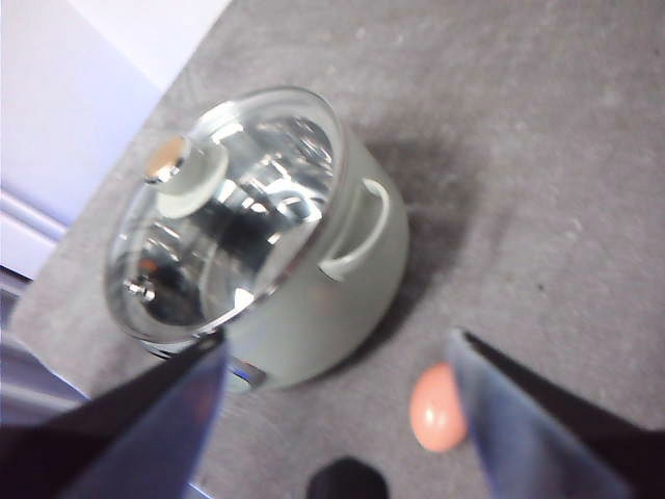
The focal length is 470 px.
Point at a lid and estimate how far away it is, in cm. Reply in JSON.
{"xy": [234, 194], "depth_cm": 47.2}
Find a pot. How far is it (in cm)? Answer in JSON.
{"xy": [262, 229], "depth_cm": 49.3}
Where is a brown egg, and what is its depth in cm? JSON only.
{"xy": [437, 416], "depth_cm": 31.1}
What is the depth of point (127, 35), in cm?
105.8
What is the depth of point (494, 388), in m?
0.103
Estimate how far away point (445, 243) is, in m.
0.413
